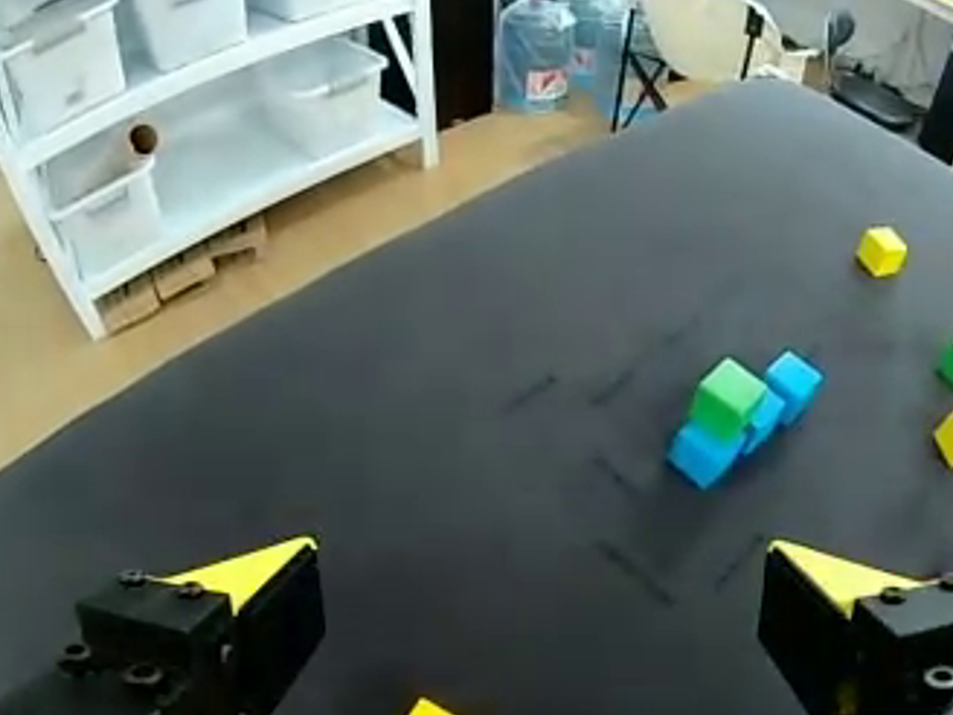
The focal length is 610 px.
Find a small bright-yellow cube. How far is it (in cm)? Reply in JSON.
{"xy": [881, 248], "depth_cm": 46.8}
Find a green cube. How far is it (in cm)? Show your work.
Pixel: (727, 399)
Endpoints: (707, 432), (745, 366)
Apparent span = √((745 − 707)² + (432 − 366)²) = 76 px
Real span ≈ 4.2 cm
Distance from the camera = focal length × real span ÷ apparent span = 610 × 4.2 ÷ 76 = 33.7 cm
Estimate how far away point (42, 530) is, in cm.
28.0
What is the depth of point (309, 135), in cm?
151.4
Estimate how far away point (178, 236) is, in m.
1.339
